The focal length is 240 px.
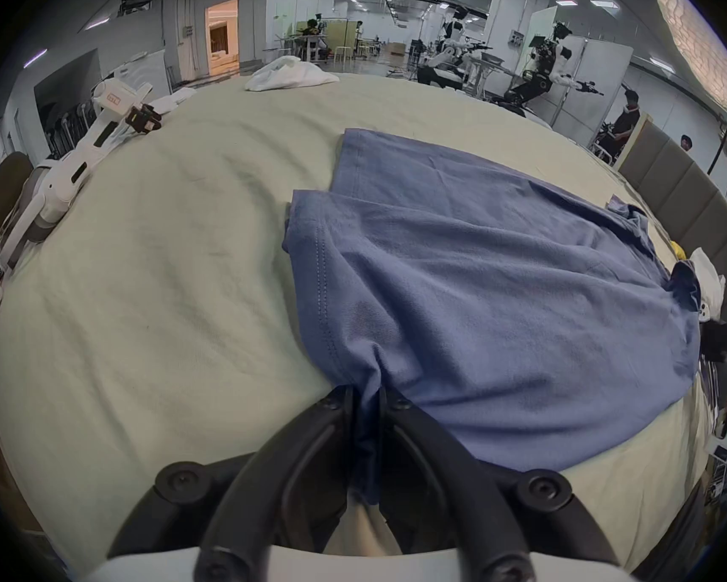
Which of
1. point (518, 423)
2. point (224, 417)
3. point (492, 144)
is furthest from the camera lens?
point (492, 144)

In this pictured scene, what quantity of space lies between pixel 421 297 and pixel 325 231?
0.077 meters

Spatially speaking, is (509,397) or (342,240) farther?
(342,240)

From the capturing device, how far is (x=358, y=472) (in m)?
0.097

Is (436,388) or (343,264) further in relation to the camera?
(343,264)

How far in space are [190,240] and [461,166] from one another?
10.00 inches

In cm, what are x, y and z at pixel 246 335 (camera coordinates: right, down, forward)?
(-5.8, 2.2, 10.9)

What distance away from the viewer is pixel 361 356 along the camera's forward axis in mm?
121

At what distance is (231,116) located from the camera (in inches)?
11.33

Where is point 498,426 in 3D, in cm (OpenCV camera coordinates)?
(8.0, 8.1, 11.4)

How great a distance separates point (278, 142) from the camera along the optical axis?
225mm

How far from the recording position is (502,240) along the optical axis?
18.6cm

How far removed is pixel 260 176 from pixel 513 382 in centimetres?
25.1

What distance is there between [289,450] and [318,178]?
0.190 metres

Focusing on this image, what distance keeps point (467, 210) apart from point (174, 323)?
0.247m

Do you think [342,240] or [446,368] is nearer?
[446,368]

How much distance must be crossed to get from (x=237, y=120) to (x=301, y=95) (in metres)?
0.166

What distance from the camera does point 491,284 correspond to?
6.43 inches

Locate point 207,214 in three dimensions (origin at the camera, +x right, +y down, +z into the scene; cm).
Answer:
(-11.9, -5.8, 15.3)

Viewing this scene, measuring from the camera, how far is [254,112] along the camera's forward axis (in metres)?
0.294

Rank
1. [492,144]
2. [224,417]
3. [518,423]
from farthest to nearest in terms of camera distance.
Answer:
[492,144]
[518,423]
[224,417]

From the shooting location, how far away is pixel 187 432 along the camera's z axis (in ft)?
0.258

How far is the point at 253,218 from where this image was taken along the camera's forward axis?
0.503ft
